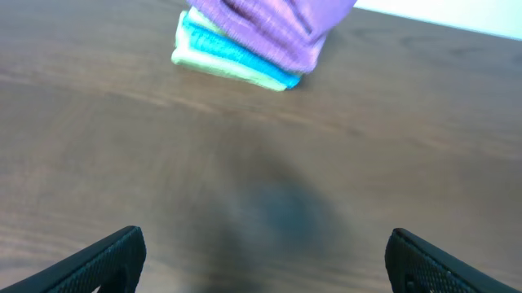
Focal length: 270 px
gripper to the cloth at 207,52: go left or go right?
Left.

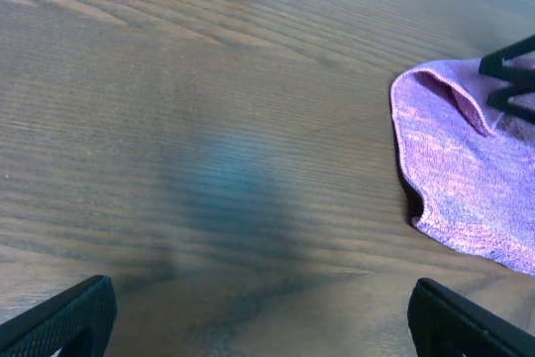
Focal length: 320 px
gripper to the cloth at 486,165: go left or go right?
Right.

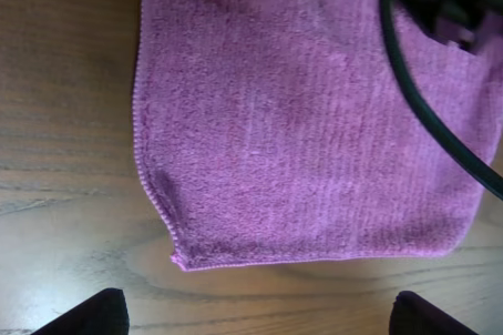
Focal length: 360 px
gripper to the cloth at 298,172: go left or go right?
Right.

